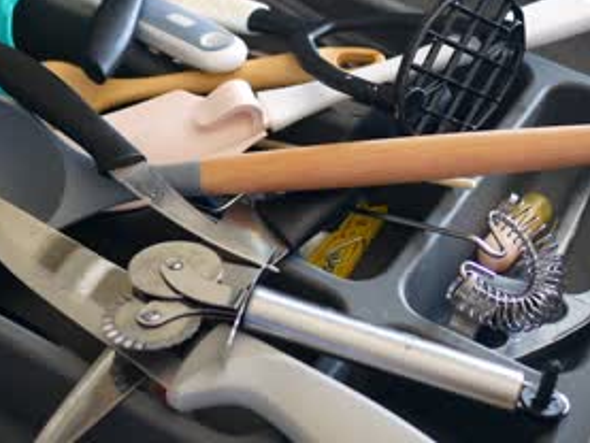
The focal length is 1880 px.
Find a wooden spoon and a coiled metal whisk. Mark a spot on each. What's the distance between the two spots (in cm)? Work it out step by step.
Wooden spoon: at (203, 81), depth ≈ 100.7 cm
Coiled metal whisk: at (520, 286), depth ≈ 94.0 cm
Gap across the image ≈ 19.3 cm
Depth gap = 100.7 - 94.0 = 6.7 cm
Total distance = √(gap across the image² + depth gap²) = √(19.3² + 6.7²) = 20.4 cm
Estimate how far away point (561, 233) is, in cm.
99.6
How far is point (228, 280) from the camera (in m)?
0.872
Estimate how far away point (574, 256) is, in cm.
99.6
